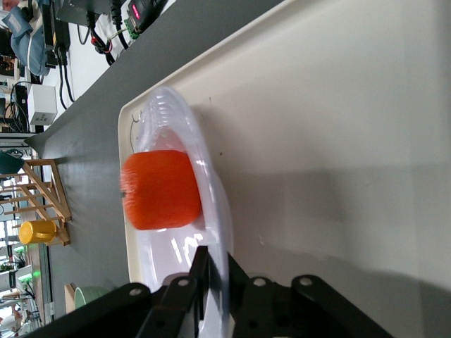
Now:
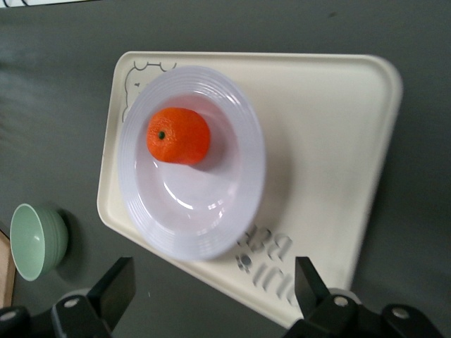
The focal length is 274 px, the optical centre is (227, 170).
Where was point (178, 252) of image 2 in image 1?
out of view
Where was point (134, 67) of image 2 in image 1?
[133, 120]
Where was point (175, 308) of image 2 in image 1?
out of view
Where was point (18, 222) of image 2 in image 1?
[79, 305]
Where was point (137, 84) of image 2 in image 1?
[137, 137]
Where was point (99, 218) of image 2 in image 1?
hidden
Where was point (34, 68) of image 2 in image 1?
[82, 153]
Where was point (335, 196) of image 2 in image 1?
[397, 224]
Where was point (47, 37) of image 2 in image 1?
[85, 122]
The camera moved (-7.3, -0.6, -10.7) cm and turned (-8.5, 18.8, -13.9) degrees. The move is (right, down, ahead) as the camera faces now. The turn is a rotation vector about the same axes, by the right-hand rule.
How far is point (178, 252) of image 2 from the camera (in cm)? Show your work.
Match in image 1: out of view, so can't triangulate
Depth by eye ≈ 33.3 cm
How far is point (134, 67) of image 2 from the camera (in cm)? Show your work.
Match in image 1: (133, 120)
Lens distortion: small
Without the rotation = (133, 120) rotated by (8.5, -18.8, 13.9) degrees = (33, 23)
Shift in x = 33 − 134 = -101 px
Pixels from centre = 33 − 227 = -194 px
Depth = (focal length × move right − pixels from centre × move ahead) ÷ shift = (274 × (-7.3) − (-194) × (-10.7)) ÷ (-101) = (-2000.2 − 2075.8) ÷ (-101) = -4076 ÷ (-101) = 40.4 cm
